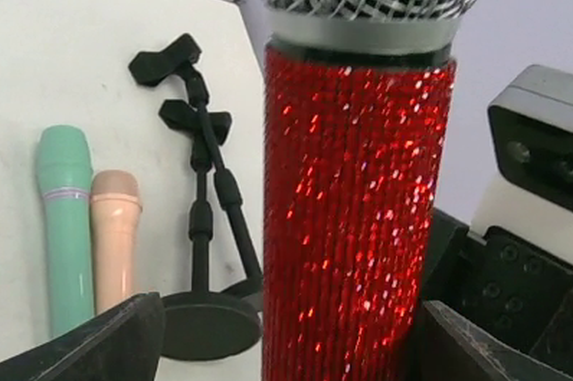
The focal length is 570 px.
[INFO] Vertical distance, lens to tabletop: 45.0 cm
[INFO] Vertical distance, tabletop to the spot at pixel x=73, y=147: 4.2 cm
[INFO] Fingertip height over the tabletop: 35.1 cm
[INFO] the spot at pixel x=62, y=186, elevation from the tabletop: 3.5 cm
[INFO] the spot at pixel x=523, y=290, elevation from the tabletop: 38.3 cm
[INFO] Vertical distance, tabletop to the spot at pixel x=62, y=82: 0.0 cm
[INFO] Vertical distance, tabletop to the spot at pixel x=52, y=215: 2.4 cm
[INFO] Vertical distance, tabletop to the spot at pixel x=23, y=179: 0.0 cm
